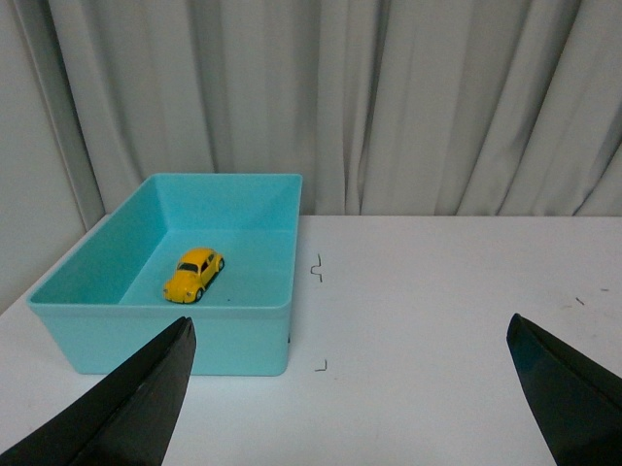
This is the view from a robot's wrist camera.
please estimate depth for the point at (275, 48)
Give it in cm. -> 51.8
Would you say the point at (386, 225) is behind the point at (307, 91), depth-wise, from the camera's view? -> yep
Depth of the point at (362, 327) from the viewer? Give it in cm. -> 46.0
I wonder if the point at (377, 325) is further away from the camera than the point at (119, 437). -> yep
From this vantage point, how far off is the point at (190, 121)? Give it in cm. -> 56.4
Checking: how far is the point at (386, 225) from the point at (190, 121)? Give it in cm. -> 35.9
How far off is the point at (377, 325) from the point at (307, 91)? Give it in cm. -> 33.8
